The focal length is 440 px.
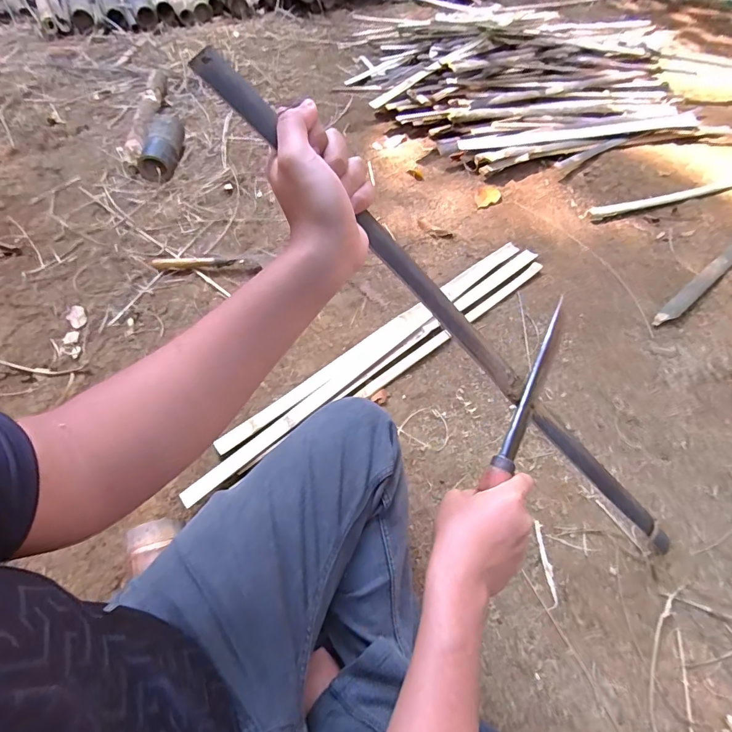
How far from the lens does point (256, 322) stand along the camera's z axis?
323 mm

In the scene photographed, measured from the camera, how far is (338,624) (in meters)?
0.55

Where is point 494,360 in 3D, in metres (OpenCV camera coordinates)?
(0.134, -0.005, 0.456)

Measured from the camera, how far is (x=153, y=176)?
4.477 ft

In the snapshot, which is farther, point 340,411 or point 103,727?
point 340,411

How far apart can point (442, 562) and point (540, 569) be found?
453 millimetres

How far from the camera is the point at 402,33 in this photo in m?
1.94

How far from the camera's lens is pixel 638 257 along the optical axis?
3.835ft

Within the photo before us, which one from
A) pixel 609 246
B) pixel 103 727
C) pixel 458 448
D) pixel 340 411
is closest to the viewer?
pixel 103 727

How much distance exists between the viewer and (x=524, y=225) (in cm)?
125.1

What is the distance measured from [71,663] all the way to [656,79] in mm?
2397

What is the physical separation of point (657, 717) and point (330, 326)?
2.809 feet

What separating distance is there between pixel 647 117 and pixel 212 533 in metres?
1.95

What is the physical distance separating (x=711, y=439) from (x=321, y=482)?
31.42 inches

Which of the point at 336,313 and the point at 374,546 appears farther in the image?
the point at 336,313

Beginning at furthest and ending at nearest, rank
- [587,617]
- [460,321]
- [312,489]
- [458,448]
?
[458,448]
[587,617]
[312,489]
[460,321]

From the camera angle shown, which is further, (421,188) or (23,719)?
(421,188)

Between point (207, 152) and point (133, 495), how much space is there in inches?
56.92

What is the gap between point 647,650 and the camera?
65.8 centimetres

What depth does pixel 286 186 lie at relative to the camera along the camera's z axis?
309mm

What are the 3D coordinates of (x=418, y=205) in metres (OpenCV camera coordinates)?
(0.158, -0.486, 1.319)

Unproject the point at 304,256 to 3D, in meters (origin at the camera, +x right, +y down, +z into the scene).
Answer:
(-0.044, -0.078, 0.311)

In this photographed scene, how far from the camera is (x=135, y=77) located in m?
1.81
